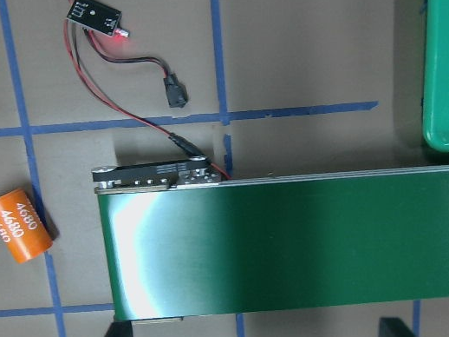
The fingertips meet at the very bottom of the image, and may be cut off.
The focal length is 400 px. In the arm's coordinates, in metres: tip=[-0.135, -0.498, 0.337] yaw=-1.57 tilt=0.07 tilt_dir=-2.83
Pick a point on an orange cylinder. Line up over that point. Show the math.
Orange cylinder: at (12, 213)
Spot straight below the gripper: (229, 192)
Offset right in the image: about -0.249 m
Offset up in the image: about -0.026 m
Image right, in the arm's axes = (cos(yaw), sin(yaw)) = (cos(-1.57), sin(-1.57)) = (0.001, -1.000)
Image up, in the arm's axes = (-sin(yaw), cos(yaw)) = (1.000, 0.001)
Move = offset right * image right + offset up * image up = -0.249 * (0.001, -1.000) + (-0.026) * (1.000, 0.001) = (-0.026, 0.249) m
Target = tip + move = (-0.135, -0.498) + (-0.026, 0.249) = (-0.161, -0.249) m
Length of the move = sqrt((-0.026)^2 + 0.249^2) = 0.250 m
Already lined up (within 0.02 m)? 0.250 >= 0.02, so no
